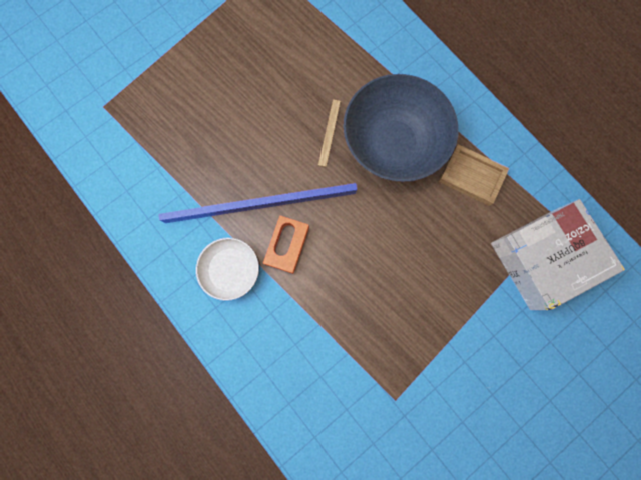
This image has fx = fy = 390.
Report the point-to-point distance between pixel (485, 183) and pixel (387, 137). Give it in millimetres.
164
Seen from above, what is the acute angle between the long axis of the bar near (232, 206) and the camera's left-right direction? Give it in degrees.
9
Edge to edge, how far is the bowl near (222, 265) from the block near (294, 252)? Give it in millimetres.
7
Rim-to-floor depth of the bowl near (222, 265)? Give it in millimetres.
19
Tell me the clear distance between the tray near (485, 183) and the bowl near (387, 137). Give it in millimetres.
23
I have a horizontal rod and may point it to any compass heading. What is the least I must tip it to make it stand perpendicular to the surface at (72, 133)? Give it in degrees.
90
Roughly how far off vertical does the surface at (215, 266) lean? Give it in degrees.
89
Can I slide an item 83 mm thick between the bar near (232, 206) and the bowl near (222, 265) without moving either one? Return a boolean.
False
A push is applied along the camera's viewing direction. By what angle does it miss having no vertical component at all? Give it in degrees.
80
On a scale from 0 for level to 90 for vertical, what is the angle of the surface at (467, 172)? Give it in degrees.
0
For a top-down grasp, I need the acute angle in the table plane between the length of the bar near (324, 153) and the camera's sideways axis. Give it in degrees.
78
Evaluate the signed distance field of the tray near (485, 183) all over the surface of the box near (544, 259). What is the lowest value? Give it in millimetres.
50
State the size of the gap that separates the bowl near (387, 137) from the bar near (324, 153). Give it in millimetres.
34
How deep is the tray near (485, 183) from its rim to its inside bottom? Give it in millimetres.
8
